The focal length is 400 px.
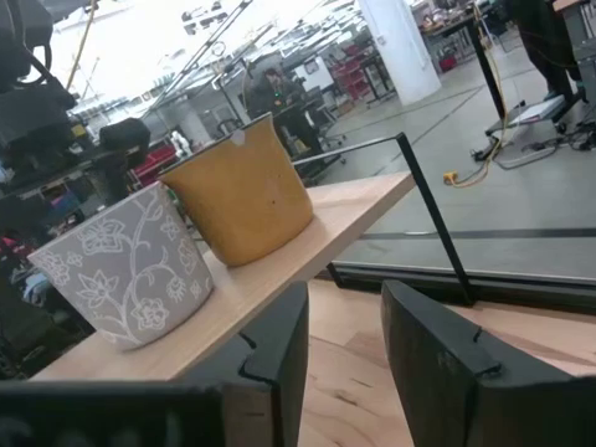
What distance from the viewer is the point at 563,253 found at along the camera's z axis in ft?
5.341

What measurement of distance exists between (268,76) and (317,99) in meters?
0.588

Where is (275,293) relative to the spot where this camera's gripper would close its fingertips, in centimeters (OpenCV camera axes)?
(-2.7, 2.7, 15.4)

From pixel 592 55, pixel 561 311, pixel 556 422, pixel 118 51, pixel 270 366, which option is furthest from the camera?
pixel 118 51

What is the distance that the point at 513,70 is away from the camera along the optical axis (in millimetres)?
3531

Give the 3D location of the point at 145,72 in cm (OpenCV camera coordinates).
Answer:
(-152.7, -151.6, 405.3)

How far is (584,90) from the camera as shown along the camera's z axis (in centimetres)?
265.3

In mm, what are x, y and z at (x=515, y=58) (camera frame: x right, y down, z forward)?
(1957, -1478, 3551)

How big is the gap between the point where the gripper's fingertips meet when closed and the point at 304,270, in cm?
16.8

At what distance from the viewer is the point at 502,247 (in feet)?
6.200

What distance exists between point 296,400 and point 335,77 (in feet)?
15.864

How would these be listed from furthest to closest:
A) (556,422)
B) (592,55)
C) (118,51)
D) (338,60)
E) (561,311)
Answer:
(338,60) > (118,51) > (592,55) > (561,311) > (556,422)

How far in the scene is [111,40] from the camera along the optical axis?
383.5 centimetres

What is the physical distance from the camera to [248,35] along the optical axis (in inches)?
169.13

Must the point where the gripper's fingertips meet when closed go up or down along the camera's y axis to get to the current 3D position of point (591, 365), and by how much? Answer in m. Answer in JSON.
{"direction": "down", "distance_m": 0.075}

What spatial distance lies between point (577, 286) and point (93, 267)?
1.158 feet

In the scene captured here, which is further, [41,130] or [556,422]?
[41,130]

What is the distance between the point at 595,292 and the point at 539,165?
2.528 metres

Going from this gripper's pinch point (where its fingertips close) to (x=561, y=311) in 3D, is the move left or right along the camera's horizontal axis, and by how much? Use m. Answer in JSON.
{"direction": "right", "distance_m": 0.197}

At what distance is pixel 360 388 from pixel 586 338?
178mm

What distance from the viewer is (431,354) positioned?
0.234ft

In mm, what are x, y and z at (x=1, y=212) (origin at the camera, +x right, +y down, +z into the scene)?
(-244, -9, 333)

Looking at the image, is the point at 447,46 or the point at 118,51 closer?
the point at 118,51

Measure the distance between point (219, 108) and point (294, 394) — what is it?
452.0cm

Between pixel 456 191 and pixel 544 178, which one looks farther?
pixel 456 191

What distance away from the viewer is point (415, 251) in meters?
2.261

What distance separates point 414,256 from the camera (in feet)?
7.316
